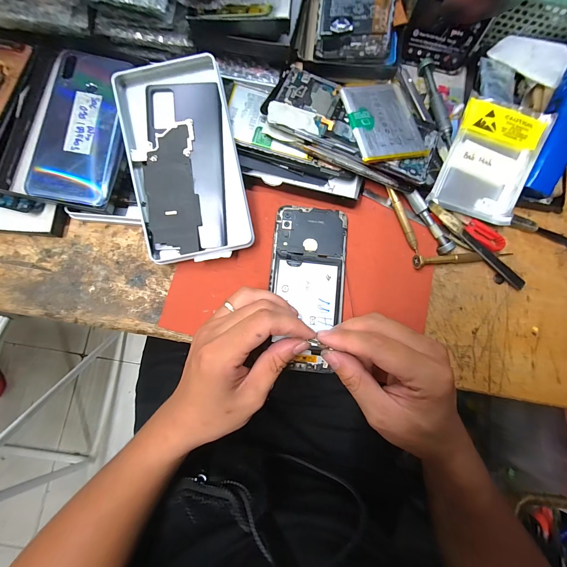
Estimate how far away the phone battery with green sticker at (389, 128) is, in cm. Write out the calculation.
Edge pixels: (368, 84), (397, 160)
True span parallel to the image plane ≈ 7.7 cm
Span in the image = √((397 - 368)² + (160 - 84)²) = 81 px
Focal length ≈ 270 px
Depth = focal length · true span / span in the image = 270 · 7.7 / 81 = 25.7 cm
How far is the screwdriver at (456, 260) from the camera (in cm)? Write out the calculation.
Edge pixels: (412, 259), (512, 254)
True span parallel to the image plane ≈ 10.3 cm
Span in the image = √((512 - 412)² + (259 - 254)²) = 100 px
Depth = focal length · true span / span in the image = 270 · 10.3 / 100 = 27.8 cm
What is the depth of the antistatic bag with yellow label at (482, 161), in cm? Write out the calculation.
Edge pixels: (512, 108), (466, 215)
True span parallel to the image plane ≈ 11.7 cm
Span in the image = √((512 - 466)² + (215 - 108)²) = 116 px
Depth = focal length · true span / span in the image = 270 · 11.7 / 116 = 27.2 cm
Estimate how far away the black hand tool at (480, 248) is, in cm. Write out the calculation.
Edge pixels: (430, 202), (521, 289)
True span parallel to the image plane ≈ 13.0 cm
Span in the image = √((521 - 430)² + (289 - 202)²) = 126 px
Depth = focal length · true span / span in the image = 270 · 13.0 / 126 = 27.9 cm
